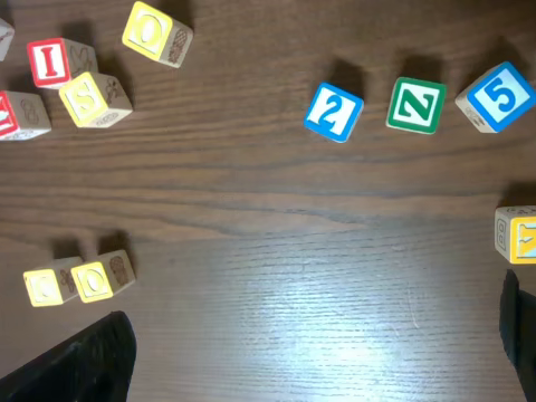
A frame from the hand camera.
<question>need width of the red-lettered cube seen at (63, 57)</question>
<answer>30 mm</answer>
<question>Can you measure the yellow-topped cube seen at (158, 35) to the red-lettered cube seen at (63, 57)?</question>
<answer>74 mm</answer>
